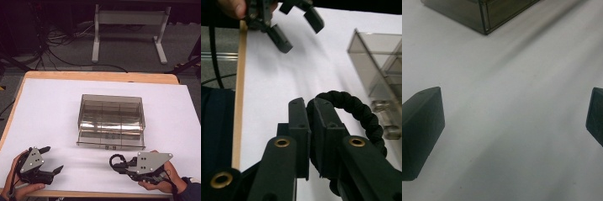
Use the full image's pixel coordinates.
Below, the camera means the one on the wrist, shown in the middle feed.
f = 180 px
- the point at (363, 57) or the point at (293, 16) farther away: the point at (293, 16)
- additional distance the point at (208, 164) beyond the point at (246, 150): 1.8 inches
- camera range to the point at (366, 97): 11.0 inches
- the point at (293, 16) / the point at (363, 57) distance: 10.1 inches
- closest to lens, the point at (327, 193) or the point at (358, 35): the point at (327, 193)
